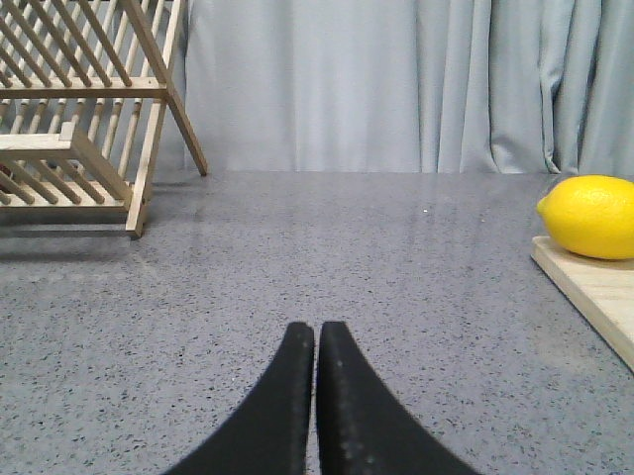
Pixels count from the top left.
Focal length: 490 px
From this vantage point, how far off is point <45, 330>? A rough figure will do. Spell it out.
Thirty-two centimetres
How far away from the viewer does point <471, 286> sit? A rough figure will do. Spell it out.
Thirty-eight centimetres
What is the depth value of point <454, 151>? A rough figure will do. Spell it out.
Seventy-five centimetres
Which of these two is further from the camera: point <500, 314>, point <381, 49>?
Point <381, 49>
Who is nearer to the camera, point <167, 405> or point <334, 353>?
Point <334, 353>
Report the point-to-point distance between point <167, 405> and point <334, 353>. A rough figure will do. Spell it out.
Nineteen centimetres
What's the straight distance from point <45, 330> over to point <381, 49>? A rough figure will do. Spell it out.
Fifty-seven centimetres
